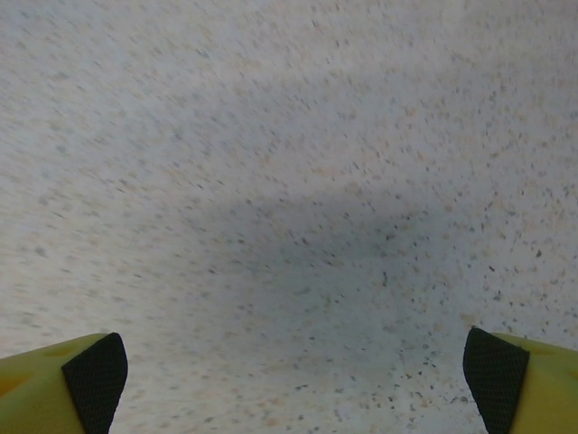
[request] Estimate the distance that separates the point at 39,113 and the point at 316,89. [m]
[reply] Roughly 0.186 meters.
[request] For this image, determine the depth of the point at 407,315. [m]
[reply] Roughly 0.181 meters.
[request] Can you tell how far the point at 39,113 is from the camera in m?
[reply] Roughly 0.234 meters.
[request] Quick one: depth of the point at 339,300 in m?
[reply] Roughly 0.184 meters.
